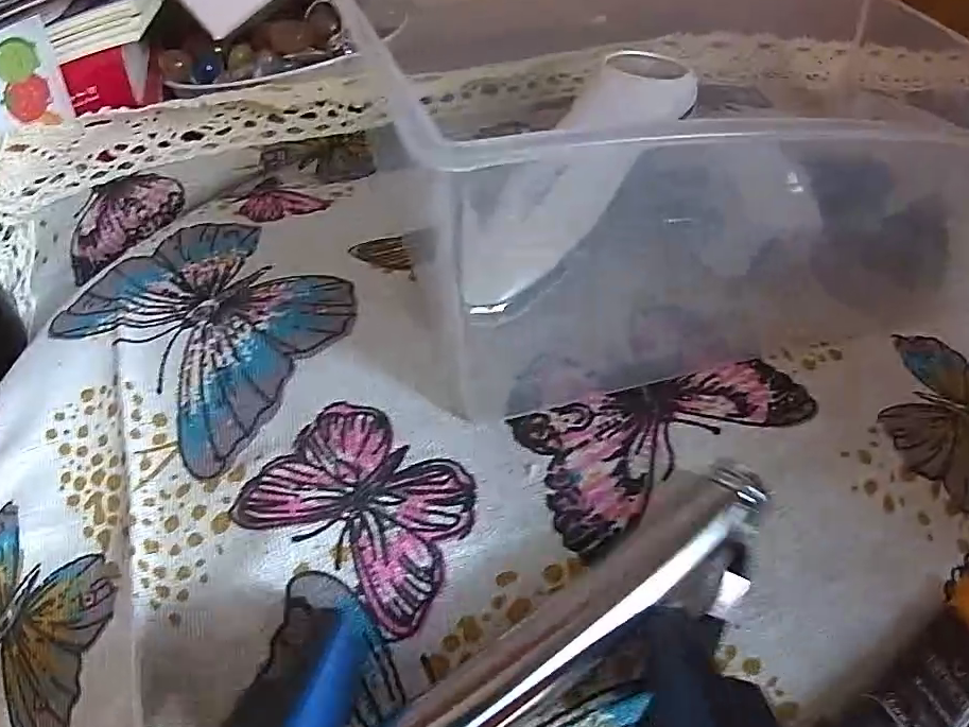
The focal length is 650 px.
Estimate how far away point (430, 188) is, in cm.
9.6
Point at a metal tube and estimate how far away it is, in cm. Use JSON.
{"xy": [702, 514], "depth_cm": 11.8}
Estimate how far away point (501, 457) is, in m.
0.147
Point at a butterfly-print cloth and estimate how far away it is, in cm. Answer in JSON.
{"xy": [224, 432], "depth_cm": 14.8}
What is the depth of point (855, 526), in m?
0.137
